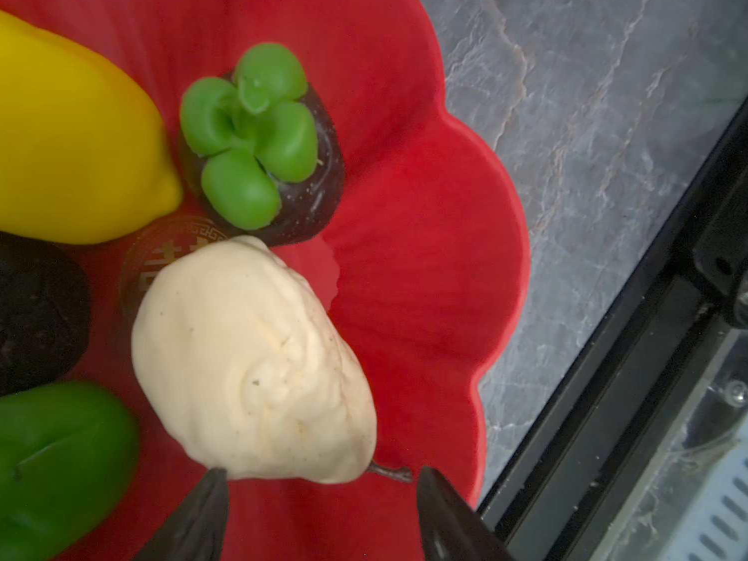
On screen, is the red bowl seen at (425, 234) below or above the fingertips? The red bowl seen at (425, 234) appears above the fingertips in the photo.
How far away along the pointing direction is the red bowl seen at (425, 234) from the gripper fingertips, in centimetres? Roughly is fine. Something like 7 cm.
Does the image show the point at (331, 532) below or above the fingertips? The point at (331, 532) appears below the fingertips in the image.
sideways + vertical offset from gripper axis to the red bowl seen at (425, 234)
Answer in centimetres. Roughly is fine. Aligning the claw with the red bowl seen at (425, 234) in the end effector's frame takes 4 cm right and 5 cm up.
